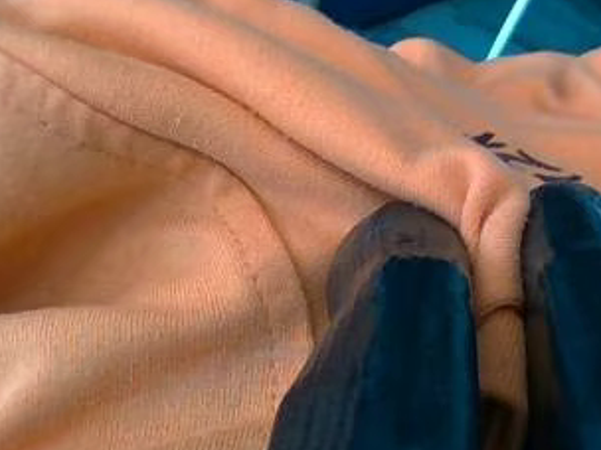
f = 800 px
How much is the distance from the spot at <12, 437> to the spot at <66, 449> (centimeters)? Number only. 0.6
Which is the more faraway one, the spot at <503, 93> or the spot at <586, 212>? spot at <503, 93>
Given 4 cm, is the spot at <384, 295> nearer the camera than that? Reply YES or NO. NO
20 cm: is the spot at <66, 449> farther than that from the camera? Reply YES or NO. NO
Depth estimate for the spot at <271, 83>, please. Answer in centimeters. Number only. 9.7
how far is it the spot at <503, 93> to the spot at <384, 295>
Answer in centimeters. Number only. 11.3
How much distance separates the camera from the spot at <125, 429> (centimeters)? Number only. 9.6
